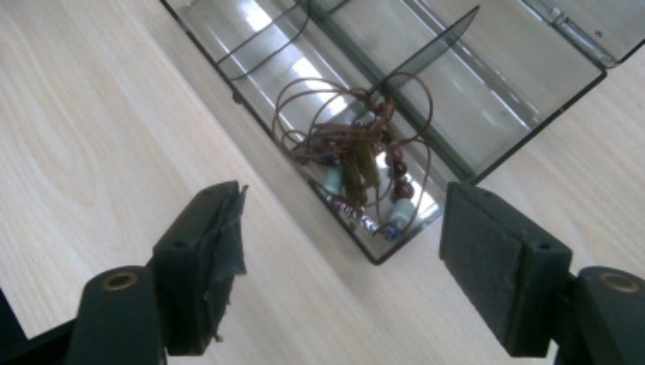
Can the camera see the box right now? (Y/N) Y
